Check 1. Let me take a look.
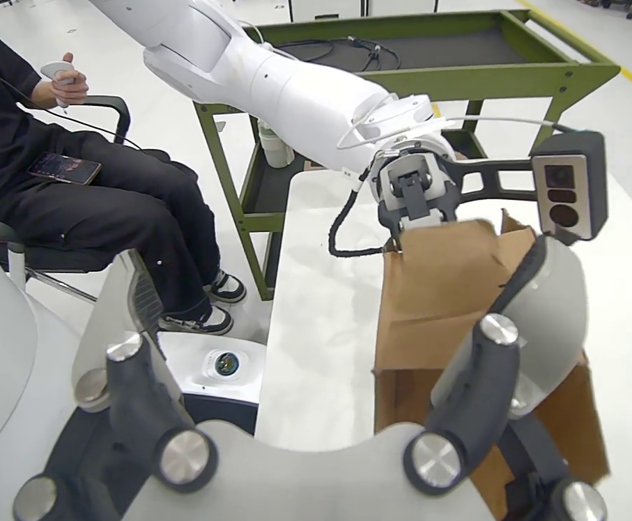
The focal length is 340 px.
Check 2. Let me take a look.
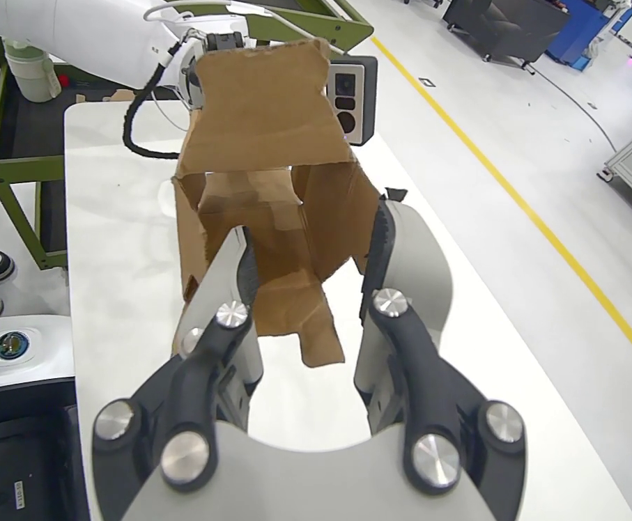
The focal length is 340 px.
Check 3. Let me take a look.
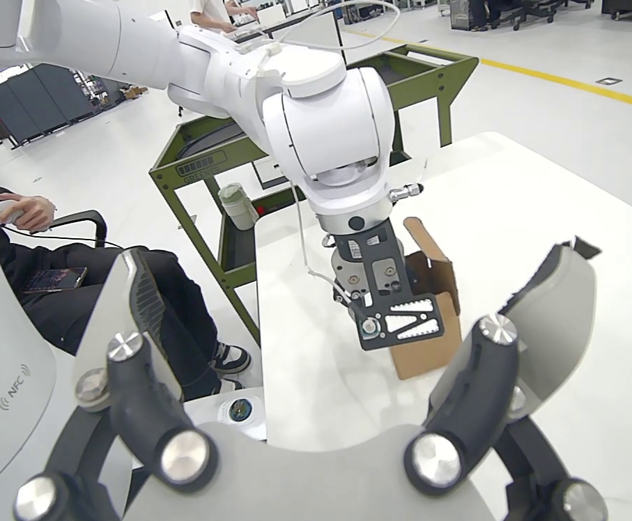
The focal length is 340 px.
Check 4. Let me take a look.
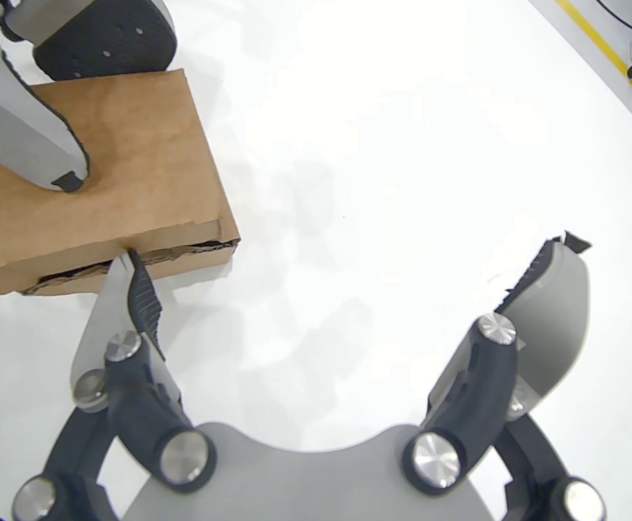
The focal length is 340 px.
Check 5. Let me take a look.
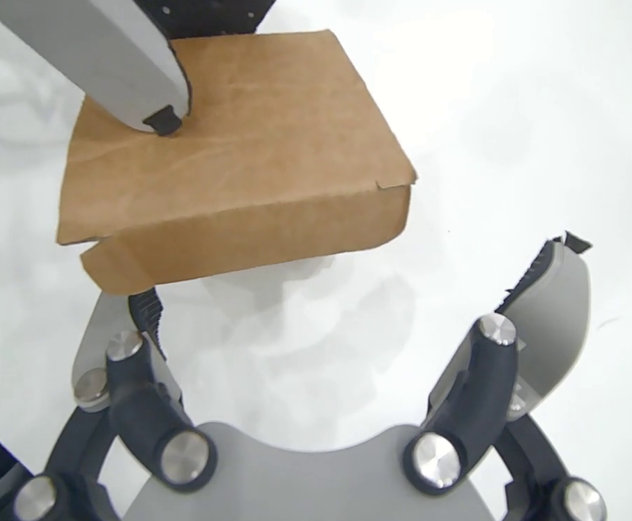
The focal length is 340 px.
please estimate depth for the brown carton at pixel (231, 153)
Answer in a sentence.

Measured from the camera, the brown carton at pixel (231, 153) is 8 centimeters away.

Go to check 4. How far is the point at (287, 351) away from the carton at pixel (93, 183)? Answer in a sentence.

Going straight from the point at (287, 351) to the carton at pixel (93, 183) covers 15 centimeters.

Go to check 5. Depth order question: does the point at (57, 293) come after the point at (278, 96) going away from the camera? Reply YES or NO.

YES

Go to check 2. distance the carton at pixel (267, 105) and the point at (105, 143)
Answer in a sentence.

The 3D distance between the carton at pixel (267, 105) and the point at (105, 143) comes to 53 centimeters.

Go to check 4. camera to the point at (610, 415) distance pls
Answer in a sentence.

The point at (610, 415) has a depth from the camera of 31 centimeters.

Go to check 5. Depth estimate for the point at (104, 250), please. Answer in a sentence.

The point at (104, 250) has a depth from the camera of 8 centimeters.

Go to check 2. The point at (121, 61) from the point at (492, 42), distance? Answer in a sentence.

Measured in 3D, the distance from the point at (121, 61) to the point at (492, 42) is 412 centimeters.

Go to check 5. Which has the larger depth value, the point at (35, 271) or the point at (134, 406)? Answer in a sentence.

Of the point at (35, 271) and the point at (134, 406), the more remote from the camera is the point at (35, 271).

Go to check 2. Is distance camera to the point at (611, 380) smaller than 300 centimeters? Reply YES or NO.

YES

